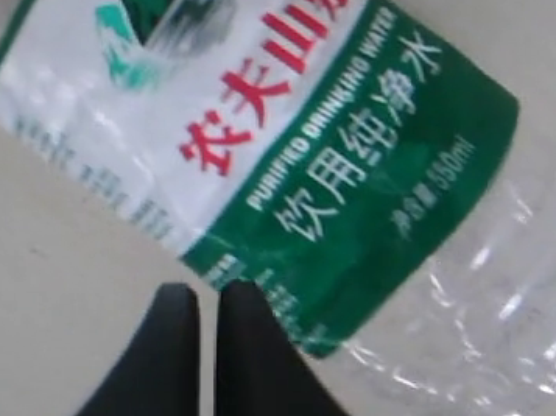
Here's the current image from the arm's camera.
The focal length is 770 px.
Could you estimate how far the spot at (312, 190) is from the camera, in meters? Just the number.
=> 0.156
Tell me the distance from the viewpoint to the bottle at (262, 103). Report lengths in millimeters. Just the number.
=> 150
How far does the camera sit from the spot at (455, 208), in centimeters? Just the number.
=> 15.9
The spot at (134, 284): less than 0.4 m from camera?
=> Yes
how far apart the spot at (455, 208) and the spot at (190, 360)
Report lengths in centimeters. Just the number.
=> 8.2
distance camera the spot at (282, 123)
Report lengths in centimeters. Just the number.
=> 15.1
